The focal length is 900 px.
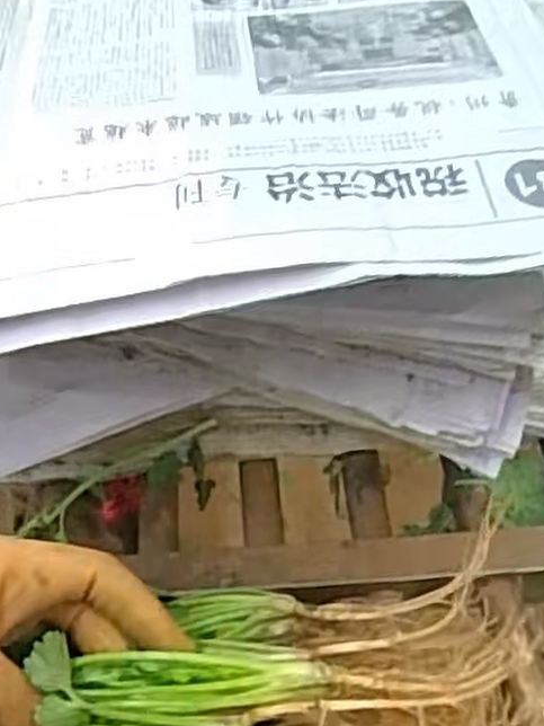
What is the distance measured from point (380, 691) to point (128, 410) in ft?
0.656

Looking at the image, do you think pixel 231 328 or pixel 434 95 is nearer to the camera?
pixel 434 95

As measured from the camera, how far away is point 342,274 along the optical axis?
36.5 cm

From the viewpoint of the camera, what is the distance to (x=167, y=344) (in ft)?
1.607

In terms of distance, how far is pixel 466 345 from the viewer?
17.05 inches

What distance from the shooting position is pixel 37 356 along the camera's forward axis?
502mm

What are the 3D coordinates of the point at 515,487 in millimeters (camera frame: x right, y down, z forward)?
(137, 69, 527)

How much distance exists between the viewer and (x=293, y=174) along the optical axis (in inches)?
15.58

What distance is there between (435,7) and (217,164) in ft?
0.590

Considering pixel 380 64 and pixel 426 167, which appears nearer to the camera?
pixel 426 167

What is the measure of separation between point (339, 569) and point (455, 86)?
0.832ft

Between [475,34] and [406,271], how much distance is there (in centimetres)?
18.0

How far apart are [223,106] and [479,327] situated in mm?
159

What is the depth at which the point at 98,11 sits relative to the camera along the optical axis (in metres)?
0.496

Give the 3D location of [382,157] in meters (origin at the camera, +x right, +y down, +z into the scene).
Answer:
(0.050, -0.094, 0.407)

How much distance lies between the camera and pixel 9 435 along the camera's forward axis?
1.617ft

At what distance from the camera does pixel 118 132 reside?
0.417m

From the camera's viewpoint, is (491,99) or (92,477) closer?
(491,99)

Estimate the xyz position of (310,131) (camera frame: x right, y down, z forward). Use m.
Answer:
(0.018, -0.109, 0.416)

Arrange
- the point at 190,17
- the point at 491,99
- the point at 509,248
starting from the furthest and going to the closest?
the point at 190,17 > the point at 491,99 > the point at 509,248

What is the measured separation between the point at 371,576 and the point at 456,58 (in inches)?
10.71

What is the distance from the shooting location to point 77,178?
405mm

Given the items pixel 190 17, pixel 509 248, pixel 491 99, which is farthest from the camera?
pixel 190 17
